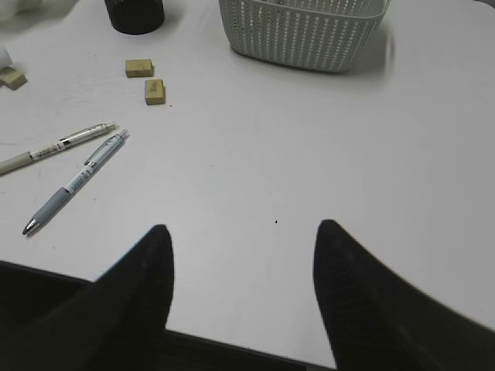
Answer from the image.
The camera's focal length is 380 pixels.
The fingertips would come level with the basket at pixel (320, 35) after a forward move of 0.366 metres.
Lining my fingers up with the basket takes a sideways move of 0.094 metres right.
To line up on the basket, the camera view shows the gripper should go up.
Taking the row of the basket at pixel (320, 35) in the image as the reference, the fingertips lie below it.
